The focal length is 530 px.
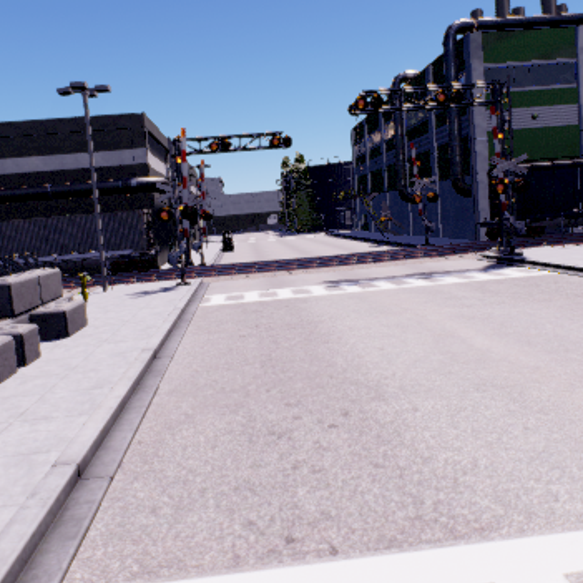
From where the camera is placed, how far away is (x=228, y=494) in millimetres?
6356

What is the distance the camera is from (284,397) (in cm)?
950

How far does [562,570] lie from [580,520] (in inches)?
33.7

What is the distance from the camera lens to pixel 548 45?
37.8 m

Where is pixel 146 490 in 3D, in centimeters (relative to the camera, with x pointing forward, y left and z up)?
(657, 175, -239)

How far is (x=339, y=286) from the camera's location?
2310cm

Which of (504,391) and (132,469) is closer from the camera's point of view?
(132,469)

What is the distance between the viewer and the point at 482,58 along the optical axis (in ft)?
122

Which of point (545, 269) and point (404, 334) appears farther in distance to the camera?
point (545, 269)

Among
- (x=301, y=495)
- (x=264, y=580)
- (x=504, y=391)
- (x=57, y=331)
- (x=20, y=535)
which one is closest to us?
(x=264, y=580)

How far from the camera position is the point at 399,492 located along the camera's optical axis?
613 cm

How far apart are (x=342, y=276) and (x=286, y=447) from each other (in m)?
19.5

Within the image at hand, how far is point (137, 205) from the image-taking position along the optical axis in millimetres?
36696

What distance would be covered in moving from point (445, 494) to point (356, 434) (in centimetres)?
190

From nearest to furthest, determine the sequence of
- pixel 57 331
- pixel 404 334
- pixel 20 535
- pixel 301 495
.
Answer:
pixel 20 535, pixel 301 495, pixel 404 334, pixel 57 331

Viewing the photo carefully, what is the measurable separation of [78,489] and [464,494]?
4.51m

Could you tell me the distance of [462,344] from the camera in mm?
12107

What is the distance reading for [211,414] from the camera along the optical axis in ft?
29.4

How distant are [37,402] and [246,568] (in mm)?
6017

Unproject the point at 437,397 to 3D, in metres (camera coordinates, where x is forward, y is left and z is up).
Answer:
(8.94, -2.40, -1.72)

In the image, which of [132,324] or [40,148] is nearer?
[132,324]

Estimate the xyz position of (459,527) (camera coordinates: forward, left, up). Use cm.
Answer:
(541, -163, -229)

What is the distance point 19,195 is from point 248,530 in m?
35.0
